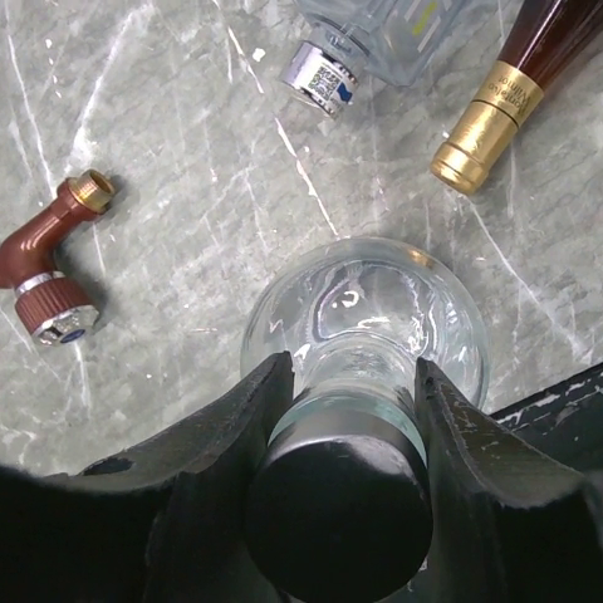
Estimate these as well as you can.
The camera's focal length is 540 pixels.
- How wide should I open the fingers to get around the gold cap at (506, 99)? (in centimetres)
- Something like 2.6 centimetres.
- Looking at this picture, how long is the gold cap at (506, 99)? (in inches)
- I'd guess 2.5 inches.
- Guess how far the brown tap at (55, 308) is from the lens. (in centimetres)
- Approximately 30.7 centimetres.
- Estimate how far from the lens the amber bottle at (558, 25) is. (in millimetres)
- Depth: 257 millimetres.
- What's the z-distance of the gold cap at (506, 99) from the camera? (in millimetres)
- Its depth is about 262 millimetres.
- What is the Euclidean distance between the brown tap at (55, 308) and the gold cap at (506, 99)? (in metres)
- I'd say 0.270 metres.
